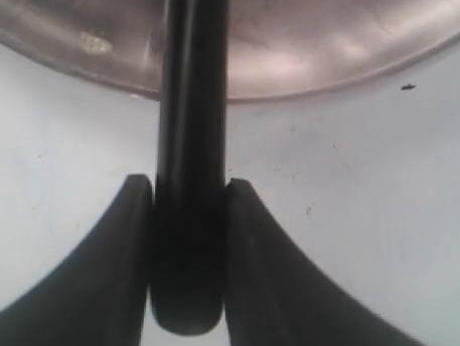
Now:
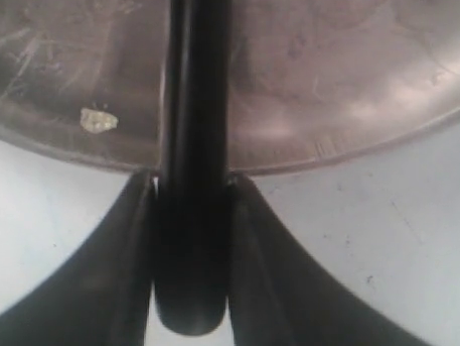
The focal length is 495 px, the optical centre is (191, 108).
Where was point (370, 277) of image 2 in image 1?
[309, 209]
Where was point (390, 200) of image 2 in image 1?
[332, 143]
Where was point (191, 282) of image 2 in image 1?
moved
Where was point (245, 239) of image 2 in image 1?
on the gripper
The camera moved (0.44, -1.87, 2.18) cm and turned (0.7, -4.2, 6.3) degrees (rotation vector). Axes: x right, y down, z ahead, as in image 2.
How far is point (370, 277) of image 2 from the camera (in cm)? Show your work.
Match in image 1: (309, 209)
Lens distortion: small
Without the rotation = (309, 209) rotated by (-0.7, 4.2, -6.3) degrees = (359, 202)
Shift in y = 202 - 277 = -75 px
Pixels from centre = 202 - 108 = 94 px
Depth = (focal length · move down - pixels from centre · move ahead) / shift = (495 · (-1.87) - 94 · 2.18) / (-75) = (-925.65 - 204.92) / (-75) = -1130.57 / (-75) = 15.1 cm
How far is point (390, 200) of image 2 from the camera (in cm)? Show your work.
Match in image 1: (332, 143)
Lens distortion: small
Without the rotation = (332, 143) rotated by (-0.7, 4.2, -6.3) degrees = (376, 132)
Shift in y = 132 - 200 = -68 px
Pixels from centre = 132 - 108 = 24 px
Depth = (focal length · move down - pixels from centre · move ahead) / shift = (495 · (-1.87) - 24 · 2.18) / (-68) = (-925.65 - 52.32) / (-68) = -977.97 / (-68) = 14.4 cm
